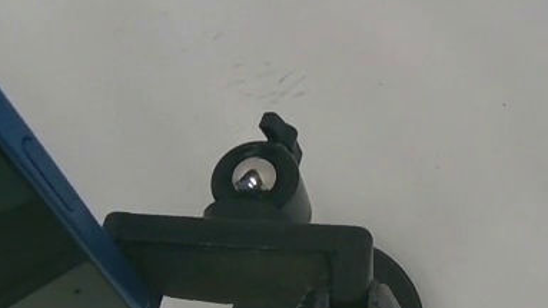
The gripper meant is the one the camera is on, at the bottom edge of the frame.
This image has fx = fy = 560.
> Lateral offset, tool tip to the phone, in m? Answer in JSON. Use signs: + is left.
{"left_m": 0.069}
